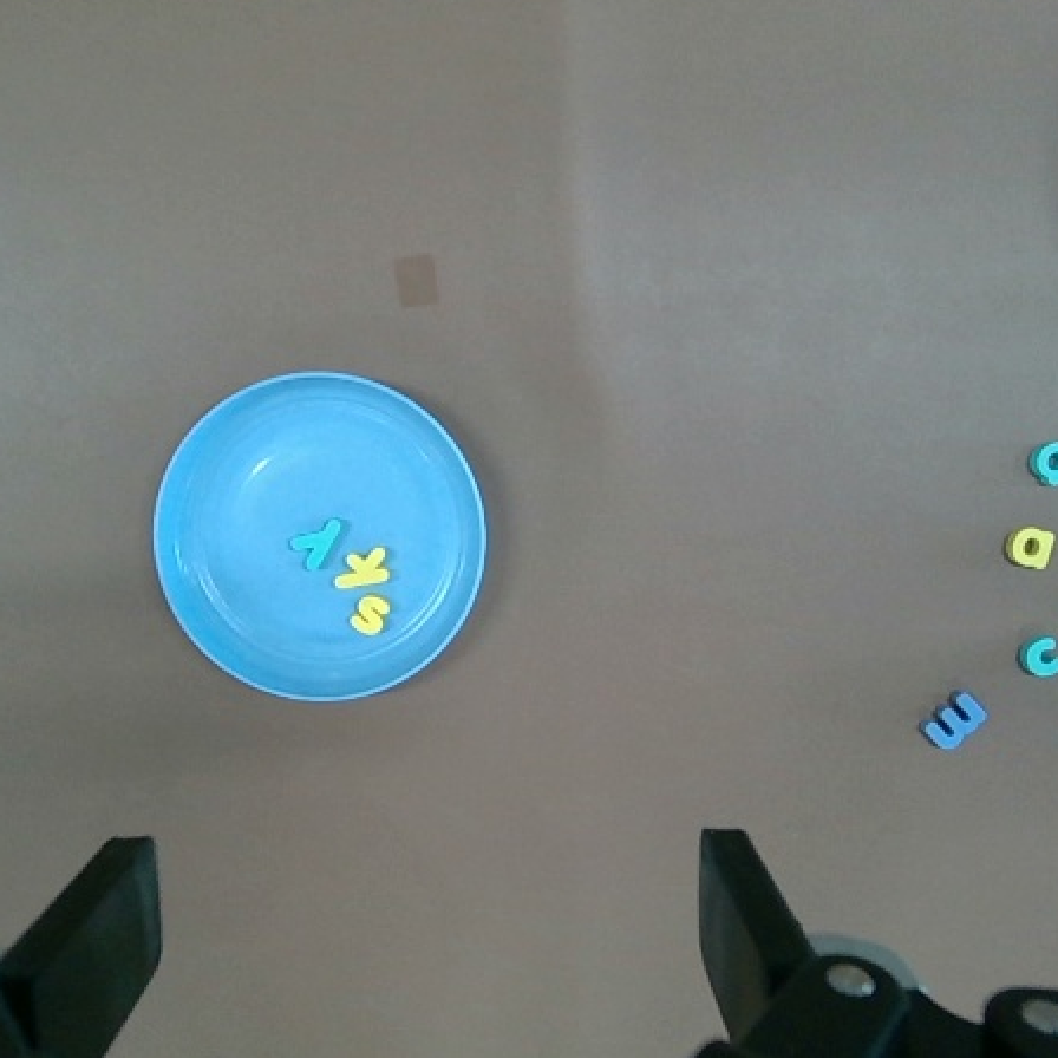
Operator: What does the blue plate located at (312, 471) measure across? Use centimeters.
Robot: approximately 19.7 centimeters
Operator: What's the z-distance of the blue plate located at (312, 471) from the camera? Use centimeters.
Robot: approximately 55.9 centimeters
